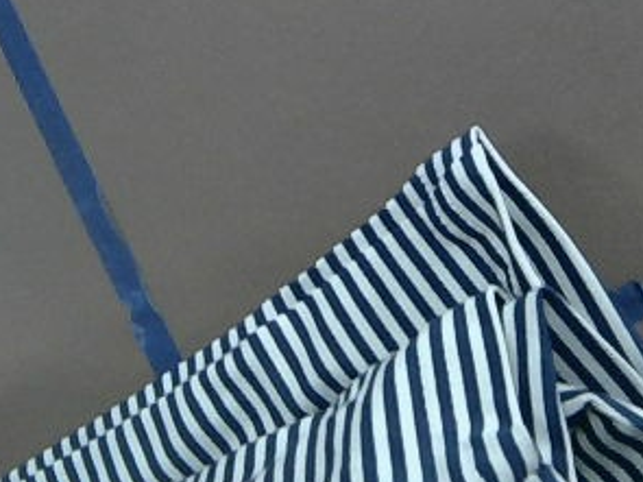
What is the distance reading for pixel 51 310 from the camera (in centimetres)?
30.4

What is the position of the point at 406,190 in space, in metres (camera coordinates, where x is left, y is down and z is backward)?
(-0.022, -0.013, -0.263)

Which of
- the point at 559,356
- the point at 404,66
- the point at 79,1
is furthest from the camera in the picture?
the point at 79,1

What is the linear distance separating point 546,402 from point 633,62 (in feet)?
0.295

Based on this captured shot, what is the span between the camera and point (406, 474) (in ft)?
0.738

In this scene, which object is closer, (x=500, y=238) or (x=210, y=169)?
(x=500, y=238)

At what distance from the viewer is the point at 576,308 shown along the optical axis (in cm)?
24.5

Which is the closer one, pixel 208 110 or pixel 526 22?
pixel 526 22

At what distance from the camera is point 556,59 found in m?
0.259

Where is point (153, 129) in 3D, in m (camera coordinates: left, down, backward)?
(0.049, -0.032, -0.293)

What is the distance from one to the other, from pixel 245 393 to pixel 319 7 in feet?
0.350

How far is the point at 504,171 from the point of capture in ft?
0.826

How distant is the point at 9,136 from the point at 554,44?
0.165m

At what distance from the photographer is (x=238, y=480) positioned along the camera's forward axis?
0.856 ft

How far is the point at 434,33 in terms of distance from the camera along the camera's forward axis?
0.878 feet

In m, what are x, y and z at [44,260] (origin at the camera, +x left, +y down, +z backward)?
(0.083, 0.006, -0.304)

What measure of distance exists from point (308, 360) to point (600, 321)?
74 millimetres

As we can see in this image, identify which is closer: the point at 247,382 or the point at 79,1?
the point at 247,382

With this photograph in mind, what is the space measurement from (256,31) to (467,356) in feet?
0.362

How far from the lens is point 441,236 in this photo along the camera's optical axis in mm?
259

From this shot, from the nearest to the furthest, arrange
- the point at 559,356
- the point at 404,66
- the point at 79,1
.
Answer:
the point at 559,356 → the point at 404,66 → the point at 79,1

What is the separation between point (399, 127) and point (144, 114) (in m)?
0.076

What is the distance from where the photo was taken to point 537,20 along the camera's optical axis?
0.260m
